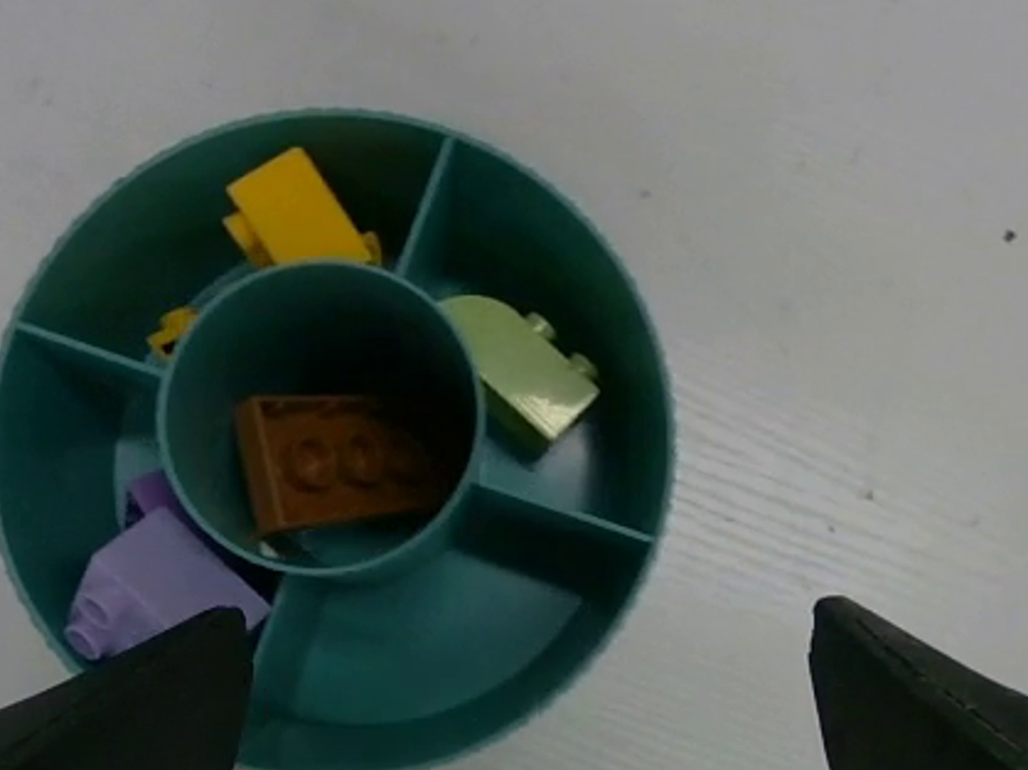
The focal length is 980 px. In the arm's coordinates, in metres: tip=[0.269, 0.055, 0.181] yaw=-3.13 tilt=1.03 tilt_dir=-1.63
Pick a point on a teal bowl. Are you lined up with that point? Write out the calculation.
Teal bowl: pixel (414, 638)
Going straight down, the gripper lands at: (499, 636)
Offset right in the picture ≈ -0.024 m
Offset up in the picture ≈ -0.001 m
Picture right, in the arm's axes = (cos(yaw), sin(yaw)) = (cos(-3.13), sin(-3.13)) = (-1.000, -0.012)
Picture up, in the arm's axes = (-sin(yaw), cos(yaw)) = (0.012, -1.000)
Move = offset right × picture right + offset up × picture up = -0.024 × (-1.000, -0.012) + (-0.001) × (0.012, -1.000) = (0.024, 0.001) m
Target = tip + move = (0.269, 0.055) + (0.024, 0.001) = (0.293, 0.056) m
Distance to move = √(0.024² + 0.001²) = 0.024 m
Lined up (within 0.02 m)? 0.024 ≥ 0.02, so no
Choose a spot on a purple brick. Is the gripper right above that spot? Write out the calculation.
Purple brick: pixel (156, 576)
Going straight down, the gripper lands at: (499, 636)
Offset right in the picture ≈ -0.071 m
Offset up in the picture ≈ 0.012 m
Picture right, in the arm's axes = (cos(yaw), sin(yaw)) = (cos(-3.13), sin(-3.13)) = (-1.000, -0.012)
Picture up, in the arm's axes = (-sin(yaw), cos(yaw)) = (0.012, -1.000)
Move = offset right × picture right + offset up × picture up = -0.071 × (-1.000, -0.012) + 0.012 × (0.012, -1.000) = (0.071, -0.011) m
Target = tip + move = (0.269, 0.055) + (0.071, -0.011) = (0.340, 0.044) m
Distance to move = √(0.071² + (-0.011)²) = 0.072 m
Lined up (within 0.02 m)? 0.072 ≥ 0.02, so no
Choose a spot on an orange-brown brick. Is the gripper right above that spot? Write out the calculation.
Orange-brown brick: pixel (325, 461)
Going straight down, the gripper lands at: (499, 636)
Offset right in the picture ≈ -0.044 m
Offset up in the picture ≈ 0.043 m
Picture right, in the arm's axes = (cos(yaw), sin(yaw)) = (cos(-3.13), sin(-3.13)) = (-1.000, -0.012)
Picture up, in the arm's axes = (-sin(yaw), cos(yaw)) = (0.012, -1.000)
Move = offset right × picture right + offset up × picture up = -0.044 × (-1.000, -0.012) + 0.043 × (0.012, -1.000) = (0.045, -0.042) m
Target = tip + move = (0.269, 0.055) + (0.045, -0.042) = (0.314, 0.013) m
Distance to move = √(0.045² + (-0.042)²) = 0.062 m
Lined up (within 0.02 m)? 0.062 ≥ 0.02, so no
